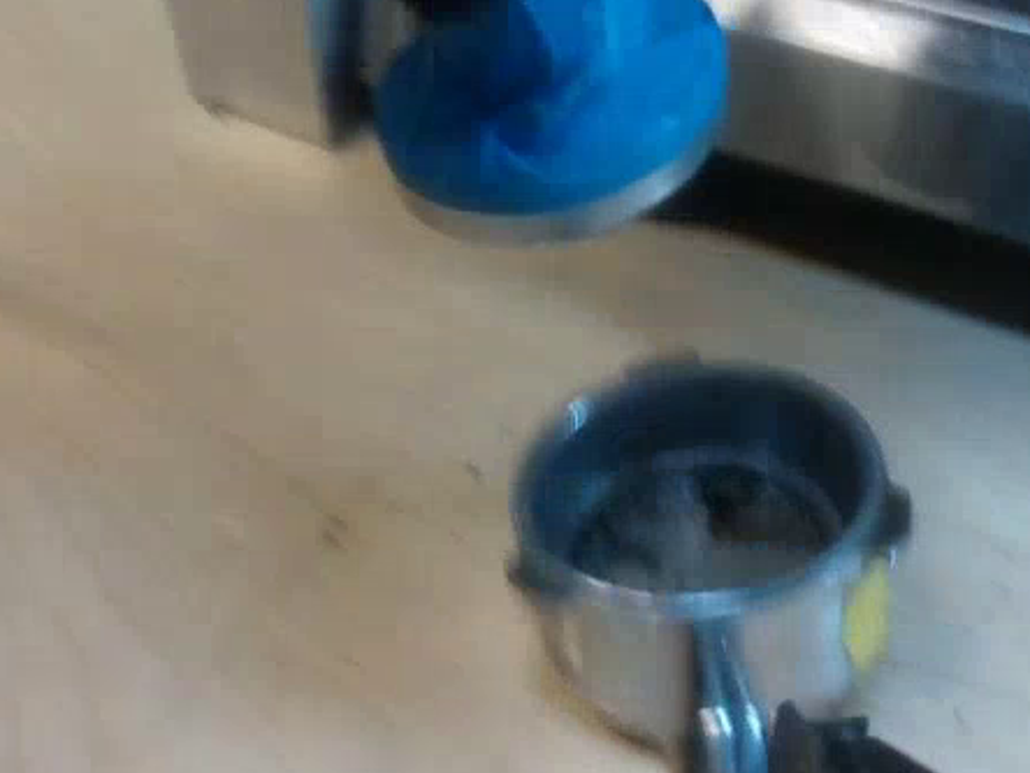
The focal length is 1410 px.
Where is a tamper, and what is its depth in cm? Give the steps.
Position in the image: (555, 98)
Endpoints: (374, 118), (720, 118)
Apparent span = 720 - 374 = 346 px
Real span ≈ 5.0 cm
Depth = focal length · real span / apparent span = 1410 · 5.0 / 346 = 20.4 cm
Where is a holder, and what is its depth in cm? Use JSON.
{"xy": [717, 551], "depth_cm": 24.9}
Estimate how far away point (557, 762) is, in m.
0.247
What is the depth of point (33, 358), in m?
0.341
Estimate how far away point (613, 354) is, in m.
0.312
